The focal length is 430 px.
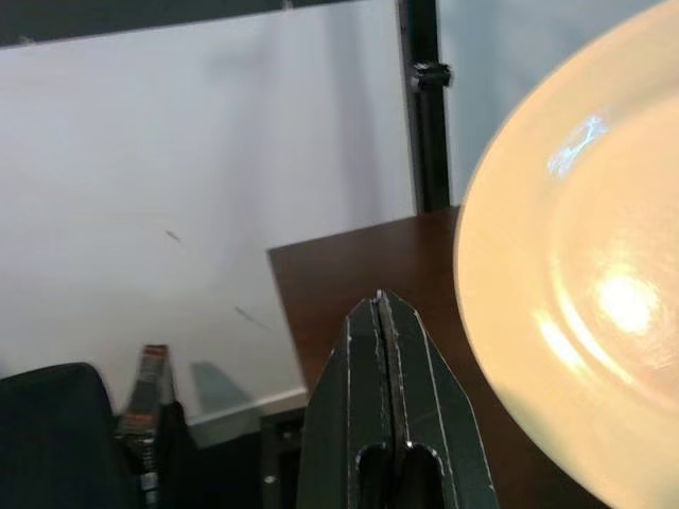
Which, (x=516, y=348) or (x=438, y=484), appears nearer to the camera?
(x=438, y=484)

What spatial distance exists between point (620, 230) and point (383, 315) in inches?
4.49

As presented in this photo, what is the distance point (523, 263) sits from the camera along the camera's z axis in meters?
0.163

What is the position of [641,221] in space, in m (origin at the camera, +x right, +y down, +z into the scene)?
(0.107, -0.011, 0.153)

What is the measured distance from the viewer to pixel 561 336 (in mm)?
155

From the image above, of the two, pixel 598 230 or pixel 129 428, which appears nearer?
pixel 598 230

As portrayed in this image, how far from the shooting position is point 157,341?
0.949m

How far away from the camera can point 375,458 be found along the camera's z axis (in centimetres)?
6.8

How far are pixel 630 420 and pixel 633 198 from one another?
0.077 metres

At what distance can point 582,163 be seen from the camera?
16.4 cm

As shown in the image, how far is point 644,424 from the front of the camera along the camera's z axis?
0.454ft

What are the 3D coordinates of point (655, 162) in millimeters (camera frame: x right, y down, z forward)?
(112, -32, 155)

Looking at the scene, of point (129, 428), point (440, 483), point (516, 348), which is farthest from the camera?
point (129, 428)

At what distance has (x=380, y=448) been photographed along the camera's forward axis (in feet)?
0.223

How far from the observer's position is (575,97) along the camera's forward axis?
16.2 centimetres

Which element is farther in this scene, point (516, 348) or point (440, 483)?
point (516, 348)

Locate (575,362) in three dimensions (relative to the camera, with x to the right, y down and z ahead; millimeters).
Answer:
(82, 39, 151)

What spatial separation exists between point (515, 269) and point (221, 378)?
3.107 feet

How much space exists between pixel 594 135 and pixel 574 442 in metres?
0.110

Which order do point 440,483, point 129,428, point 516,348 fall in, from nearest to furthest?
point 440,483, point 516,348, point 129,428

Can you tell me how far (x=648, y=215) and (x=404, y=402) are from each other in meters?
0.132

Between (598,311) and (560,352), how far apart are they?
21mm

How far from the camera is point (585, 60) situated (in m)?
0.158
